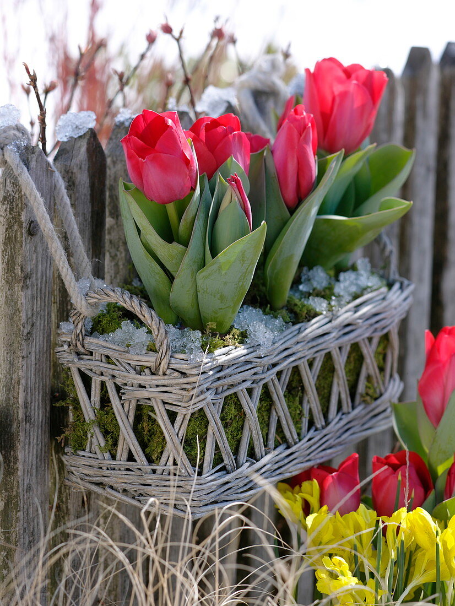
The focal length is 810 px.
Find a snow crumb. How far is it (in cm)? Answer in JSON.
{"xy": [74, 124], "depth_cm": 72.5}
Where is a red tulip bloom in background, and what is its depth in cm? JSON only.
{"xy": [296, 156], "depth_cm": 68.4}
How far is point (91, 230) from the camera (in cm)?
74.2
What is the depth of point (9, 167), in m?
0.664
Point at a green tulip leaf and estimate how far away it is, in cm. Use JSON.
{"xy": [296, 240], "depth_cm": 68.7}
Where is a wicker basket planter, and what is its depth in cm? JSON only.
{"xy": [219, 388], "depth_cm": 62.7}
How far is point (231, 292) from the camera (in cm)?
63.5
